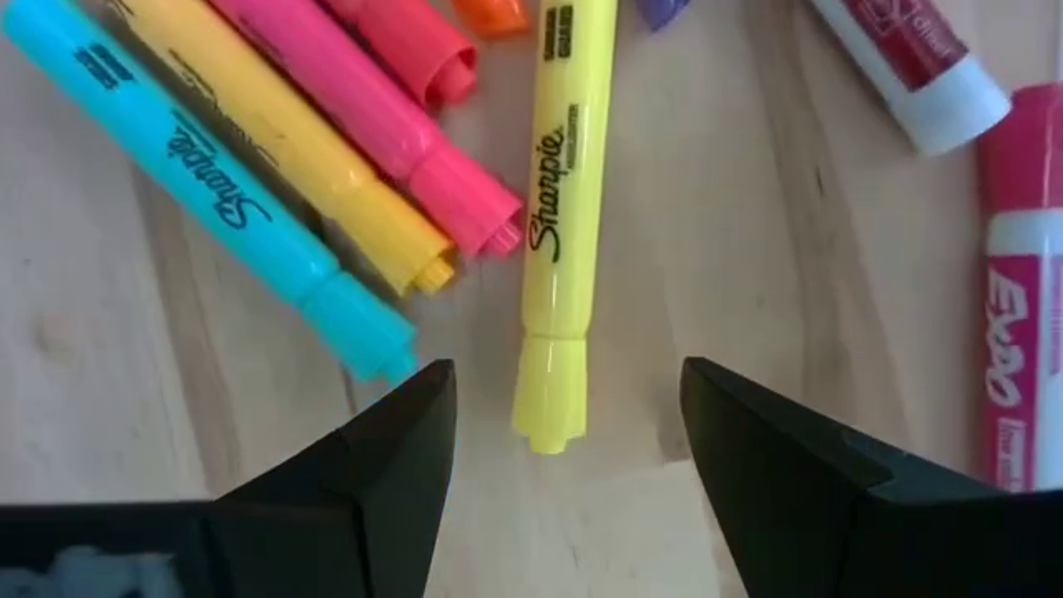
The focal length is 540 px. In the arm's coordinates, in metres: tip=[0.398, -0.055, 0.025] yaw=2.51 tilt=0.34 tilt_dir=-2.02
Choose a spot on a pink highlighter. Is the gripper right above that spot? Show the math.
Pink highlighter: pixel (278, 27)
Spot straight below the gripper: (577, 373)
Offset right in the image ≈ -0.067 m
Offset up in the image ≈ 0.078 m
Image right, in the arm's axes = (cos(yaw), sin(yaw)) = (cos(2.51), sin(2.51)) = (-0.807, 0.590)
Image up, in the arm's axes = (-sin(yaw), cos(yaw)) = (-0.590, -0.807)
Move = offset right · image right + offset up · image up = -0.067 · (-0.807, 0.590) + 0.078 · (-0.590, -0.807) = (0.008, -0.102) m
New position = tip + move = (0.398, -0.055) + (0.008, -0.102) = (0.406, -0.157) m
Distance to move = √(0.008² + (-0.102)²) = 0.102 m
Lined up (within 0.02 m)? 0.102 ≥ 0.02, so no
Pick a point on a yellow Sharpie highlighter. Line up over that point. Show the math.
Yellow Sharpie highlighter: pixel (585, 68)
Spot straight below the gripper: (577, 373)
Offset right in the image ≈ 0.001 m
Offset up in the image ≈ 0.068 m
Image right, in the arm's axes = (cos(yaw), sin(yaw)) = (cos(2.51), sin(2.51)) = (-0.807, 0.590)
Image up, in the arm's axes = (-sin(yaw), cos(yaw)) = (-0.590, -0.807)
Move = offset right · image right + offset up · image up = 0.001 · (-0.807, 0.590) + 0.068 · (-0.590, -0.807) = (-0.041, -0.054) m
New position = tip + move = (0.398, -0.055) + (-0.041, -0.054) = (0.357, -0.109) m
Distance to move = √((-0.041)² + (-0.054)²) = 0.068 m
Already lined up (within 0.02 m)? 0.068 ≥ 0.02, so no
